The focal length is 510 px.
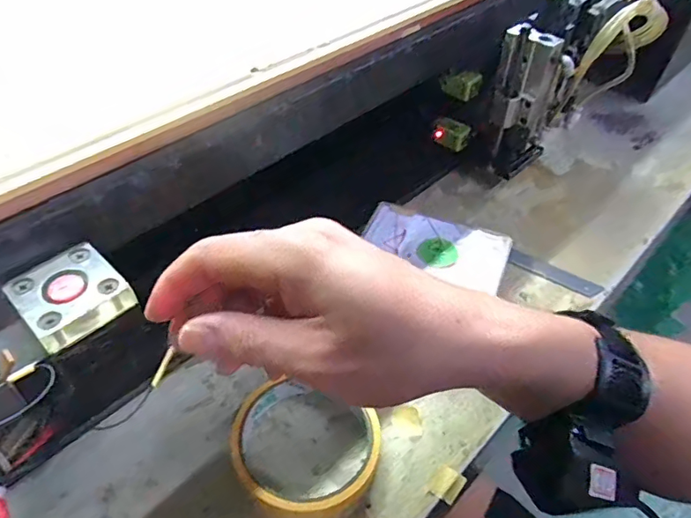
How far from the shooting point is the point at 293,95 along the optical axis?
12.07 inches

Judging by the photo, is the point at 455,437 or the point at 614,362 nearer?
the point at 614,362

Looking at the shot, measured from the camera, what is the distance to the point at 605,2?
0.428 m

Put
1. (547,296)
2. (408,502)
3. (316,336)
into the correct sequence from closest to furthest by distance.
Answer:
(316,336), (408,502), (547,296)

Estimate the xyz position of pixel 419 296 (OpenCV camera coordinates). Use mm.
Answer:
(31, 16, 215)

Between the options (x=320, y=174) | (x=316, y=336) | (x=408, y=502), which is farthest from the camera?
(x=320, y=174)

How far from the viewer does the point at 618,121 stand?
613 mm

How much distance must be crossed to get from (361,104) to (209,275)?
18.1 centimetres

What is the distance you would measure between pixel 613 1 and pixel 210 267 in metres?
0.414

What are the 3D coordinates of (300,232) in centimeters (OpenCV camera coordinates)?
(-1.9, -1.1, 21.6)

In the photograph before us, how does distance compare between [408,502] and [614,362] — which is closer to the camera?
[614,362]

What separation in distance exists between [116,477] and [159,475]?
0.081 feet

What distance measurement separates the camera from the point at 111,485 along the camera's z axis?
30.2 cm

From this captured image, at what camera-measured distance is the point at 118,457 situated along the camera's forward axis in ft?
1.037

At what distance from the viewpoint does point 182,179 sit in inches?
10.94

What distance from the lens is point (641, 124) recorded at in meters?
0.579

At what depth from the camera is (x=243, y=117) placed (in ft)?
0.960

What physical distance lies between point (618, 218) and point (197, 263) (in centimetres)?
41.4

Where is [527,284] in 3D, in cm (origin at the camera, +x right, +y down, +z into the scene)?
(14.9, 2.1, 41.9)

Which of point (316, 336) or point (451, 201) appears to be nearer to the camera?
point (316, 336)

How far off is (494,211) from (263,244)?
0.323 m

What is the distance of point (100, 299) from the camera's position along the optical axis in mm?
219

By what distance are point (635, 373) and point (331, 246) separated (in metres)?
0.171
